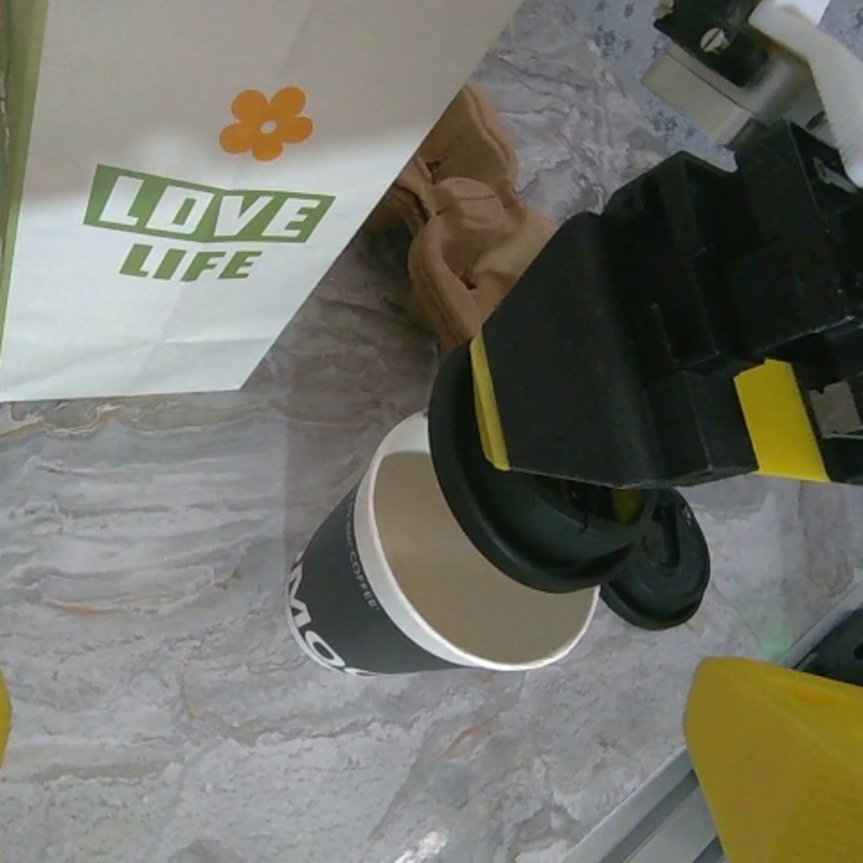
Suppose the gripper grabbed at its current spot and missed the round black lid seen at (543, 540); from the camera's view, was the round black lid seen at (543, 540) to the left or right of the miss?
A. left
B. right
B. right
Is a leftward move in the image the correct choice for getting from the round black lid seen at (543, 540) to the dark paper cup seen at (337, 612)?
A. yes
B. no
A. yes
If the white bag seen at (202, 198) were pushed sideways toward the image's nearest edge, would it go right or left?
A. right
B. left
B. left
